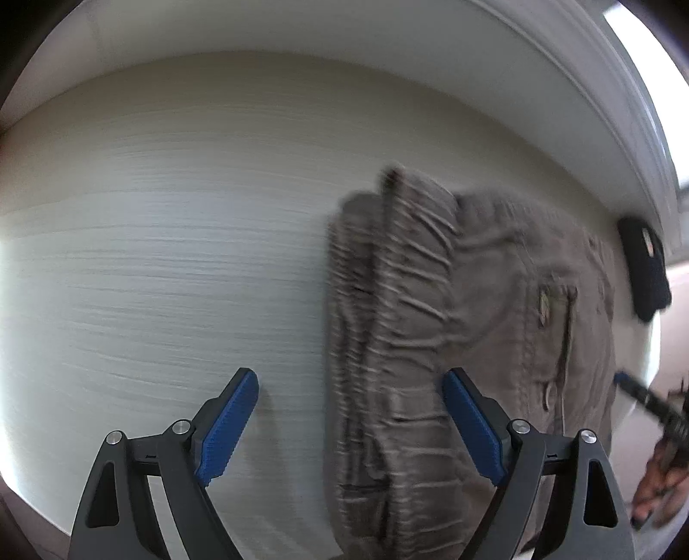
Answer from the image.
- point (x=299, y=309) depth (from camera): 13.3 cm
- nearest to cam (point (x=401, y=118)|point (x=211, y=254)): point (x=211, y=254)
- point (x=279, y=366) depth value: 12.5 cm
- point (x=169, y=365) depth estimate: 10.8 cm
